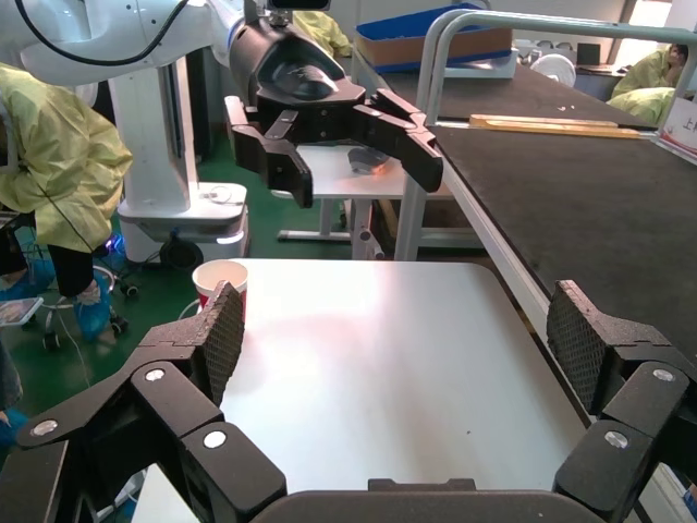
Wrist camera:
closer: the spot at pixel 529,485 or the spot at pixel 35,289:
spot at pixel 529,485
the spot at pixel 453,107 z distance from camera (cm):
115.4
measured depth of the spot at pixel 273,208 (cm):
264.9
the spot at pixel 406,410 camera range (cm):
64.8
